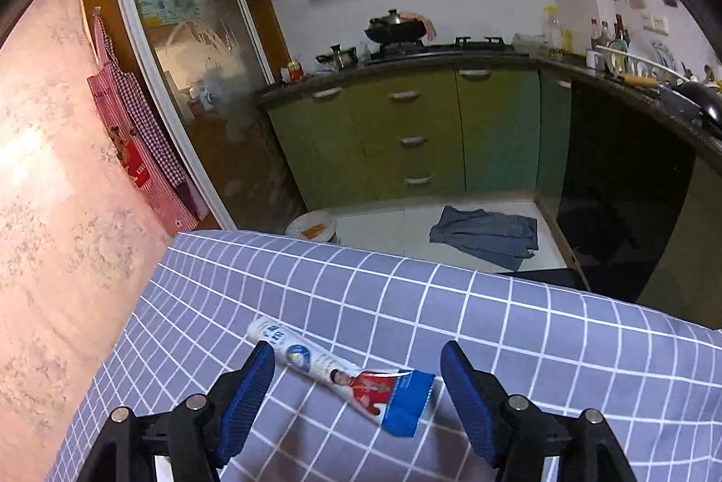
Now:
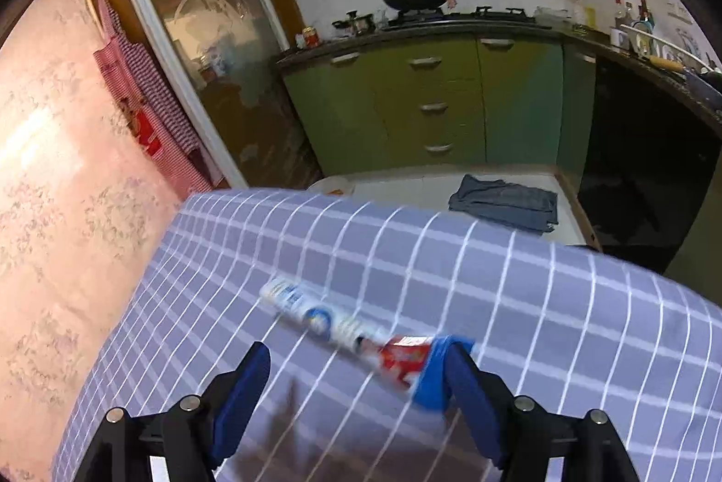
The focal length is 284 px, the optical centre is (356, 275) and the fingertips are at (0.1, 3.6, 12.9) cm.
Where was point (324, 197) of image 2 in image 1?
[304, 241]
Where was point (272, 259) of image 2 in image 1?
[256, 298]
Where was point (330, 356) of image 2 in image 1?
[309, 388]
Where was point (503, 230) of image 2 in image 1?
[464, 271]
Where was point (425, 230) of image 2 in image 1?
[392, 275]
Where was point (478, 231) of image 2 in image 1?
[441, 275]
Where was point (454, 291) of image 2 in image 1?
[417, 332]
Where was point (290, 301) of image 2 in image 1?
[274, 338]
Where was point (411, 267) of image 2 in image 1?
[379, 309]
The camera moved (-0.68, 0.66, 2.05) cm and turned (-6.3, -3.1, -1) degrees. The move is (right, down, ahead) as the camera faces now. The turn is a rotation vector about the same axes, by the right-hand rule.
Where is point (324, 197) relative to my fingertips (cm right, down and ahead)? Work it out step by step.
Same point in image 1: (304, 241)
Lens distortion: too large to triangulate
Depth by eye ~ 22.3 cm
Right of the camera = (x - centre x) * depth / focal length = (324 - 356) * 22.3 / 284 = -2.5 cm
Down from the camera = (y - centre y) * depth / focal length = (197 - 275) * 22.3 / 284 = -6.1 cm
From the fingertips = (right, down, depth) - fingertips = (-2.5, -6.1, 22.3) - (0.1, 3.6, 12.9) = (-2.6, -9.7, 9.4) cm
Between the fingers? no
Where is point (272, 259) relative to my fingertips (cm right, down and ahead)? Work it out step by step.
Same point in image 1: (256, 298)
Lens distortion: small
Without the rotation = (256, 298) rotated by (6.3, 3.1, 1) degrees = (273, 265)
Disparity in y = 265 - 259 = 6 px, too small to triangulate
Depth by eye ~ 21.4 cm
Right of the camera ~ -6.6 cm
Down from the camera ~ -1.2 cm
From the fingertips = (right, down, depth) - fingertips = (-6.6, -1.2, 21.4) - (0.1, 3.6, 12.9) = (-6.7, -4.8, 8.5) cm
Between the fingers? no
